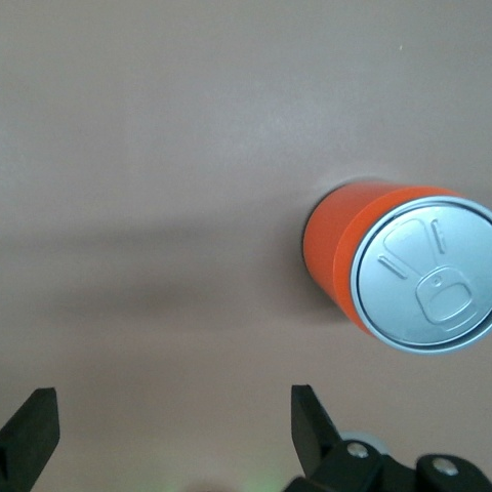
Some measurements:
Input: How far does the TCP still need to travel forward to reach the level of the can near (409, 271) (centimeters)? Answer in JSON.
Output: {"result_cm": 24.2}
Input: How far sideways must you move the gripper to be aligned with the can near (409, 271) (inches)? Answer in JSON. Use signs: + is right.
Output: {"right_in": 8.9}
